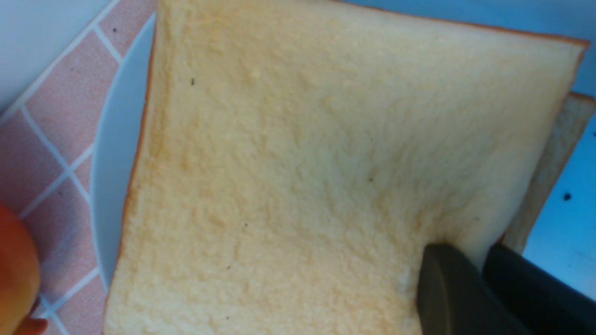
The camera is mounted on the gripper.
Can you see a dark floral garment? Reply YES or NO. NO
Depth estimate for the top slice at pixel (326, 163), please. around 11.5 centimeters
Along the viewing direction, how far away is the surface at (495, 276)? around 10.2 centimeters
